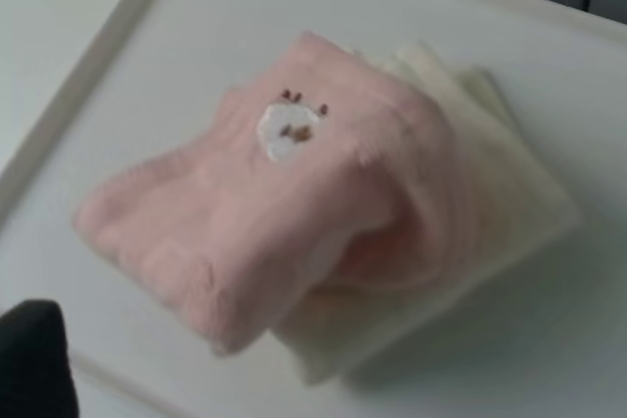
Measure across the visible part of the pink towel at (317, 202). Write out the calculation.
Real span ≈ 12.5 cm
Opposite edges: (174, 309), (439, 111)
Apparent span = sqrt((439 - 174)^2 + (309 - 111)^2) = 331 px
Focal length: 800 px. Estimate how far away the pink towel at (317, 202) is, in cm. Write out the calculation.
Depth = focal length * real span / apparent span = 800 * 12.5 / 331 = 30.2 cm
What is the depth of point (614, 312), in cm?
35.7
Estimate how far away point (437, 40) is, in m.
0.422
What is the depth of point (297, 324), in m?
0.336
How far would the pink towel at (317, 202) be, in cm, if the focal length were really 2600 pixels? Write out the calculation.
Depth = focal length * real span / apparent span = 2600 * 12.5 / 331 = 98.2 cm
